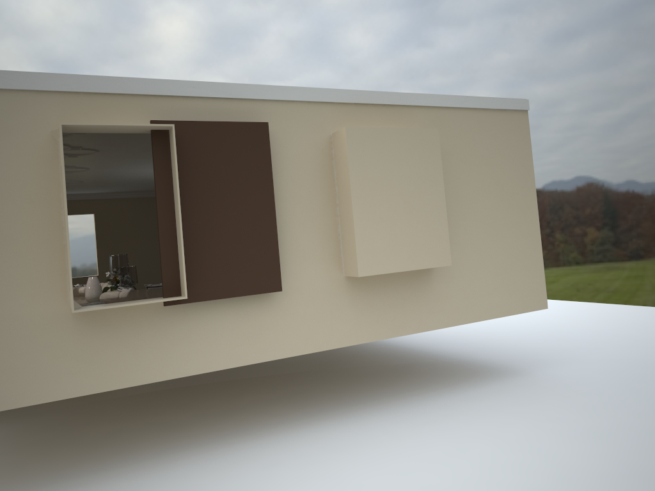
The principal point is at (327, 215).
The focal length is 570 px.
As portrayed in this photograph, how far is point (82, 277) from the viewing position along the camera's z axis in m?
12.0

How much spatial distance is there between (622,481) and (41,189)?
177 inches

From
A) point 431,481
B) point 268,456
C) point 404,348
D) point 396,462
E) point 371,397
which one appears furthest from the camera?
point 404,348

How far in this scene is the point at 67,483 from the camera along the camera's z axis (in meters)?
4.44

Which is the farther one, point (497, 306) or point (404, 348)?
point (404, 348)

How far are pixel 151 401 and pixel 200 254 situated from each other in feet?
9.79

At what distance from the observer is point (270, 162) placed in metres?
4.92

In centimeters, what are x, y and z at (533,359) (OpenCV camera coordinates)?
(258, 181, 709)

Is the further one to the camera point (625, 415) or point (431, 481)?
point (625, 415)

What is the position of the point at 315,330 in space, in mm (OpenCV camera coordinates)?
(-113, 1041, 5124)

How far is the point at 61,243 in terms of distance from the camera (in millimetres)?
4248

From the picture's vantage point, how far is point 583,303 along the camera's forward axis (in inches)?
444

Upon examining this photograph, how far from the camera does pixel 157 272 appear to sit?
501 inches

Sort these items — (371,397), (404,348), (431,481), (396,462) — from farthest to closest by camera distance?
1. (404,348)
2. (371,397)
3. (396,462)
4. (431,481)

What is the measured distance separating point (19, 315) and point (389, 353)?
5.29 m

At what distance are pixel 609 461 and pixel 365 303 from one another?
232 centimetres

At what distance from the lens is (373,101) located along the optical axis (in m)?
5.58

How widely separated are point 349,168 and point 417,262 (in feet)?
3.66

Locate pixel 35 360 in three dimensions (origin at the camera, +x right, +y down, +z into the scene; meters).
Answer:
(-2.12, 1.06, 4.11)

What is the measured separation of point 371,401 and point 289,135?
2.89 m

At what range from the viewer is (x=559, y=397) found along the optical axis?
18.1 feet

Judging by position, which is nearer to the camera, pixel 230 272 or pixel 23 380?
pixel 23 380

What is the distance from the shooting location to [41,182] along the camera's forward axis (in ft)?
13.8
